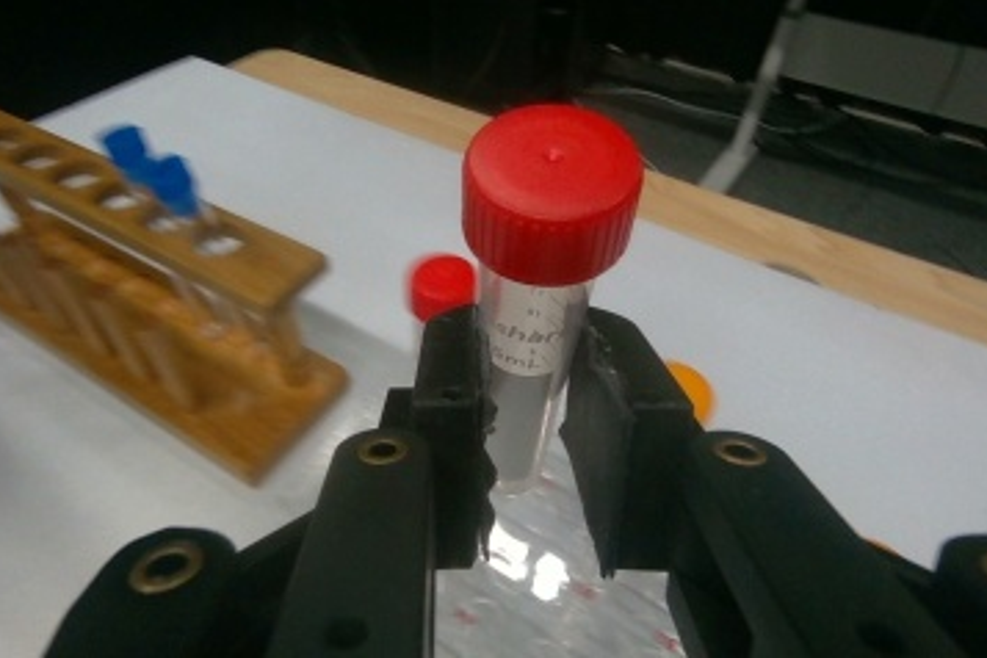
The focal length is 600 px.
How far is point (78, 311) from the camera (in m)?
0.267
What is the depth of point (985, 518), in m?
0.261
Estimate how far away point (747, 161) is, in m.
1.632
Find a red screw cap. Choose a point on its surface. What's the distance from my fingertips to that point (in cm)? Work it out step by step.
Where the fingertips would meet: pixel (513, 360), depth ≈ 11.2 cm
Red screw cap: pixel (551, 161), depth ≈ 5.7 cm
Ahead = object depth − fingertip depth = 5.7 − 11.2 = -5.5 cm
Right of the fingertips ≈ -0.1 cm
Down from the fingertips ≈ -2.2 cm
Total distance = √(ahead² + right² + down²) = √((-5.5)² + (-0.1)² + (-2.2)²) = 5.9 cm
